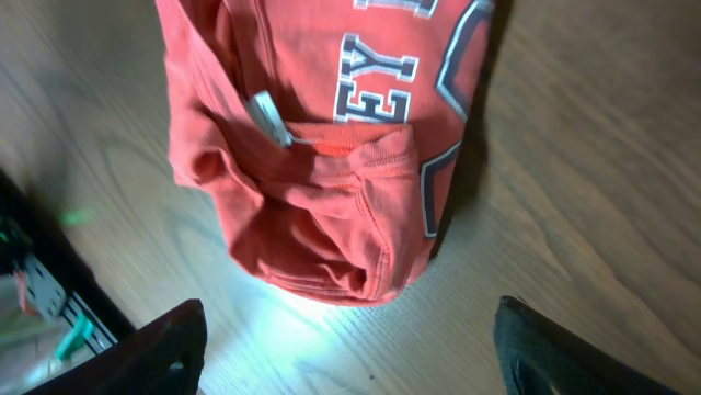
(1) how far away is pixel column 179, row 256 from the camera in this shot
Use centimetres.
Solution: 35.8
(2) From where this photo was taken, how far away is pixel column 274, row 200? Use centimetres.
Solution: 22.7
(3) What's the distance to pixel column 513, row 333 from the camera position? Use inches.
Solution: 3.3
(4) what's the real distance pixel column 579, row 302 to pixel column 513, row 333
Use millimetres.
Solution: 186
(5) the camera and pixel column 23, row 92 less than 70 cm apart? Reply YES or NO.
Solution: YES
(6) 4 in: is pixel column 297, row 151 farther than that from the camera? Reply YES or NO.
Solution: YES
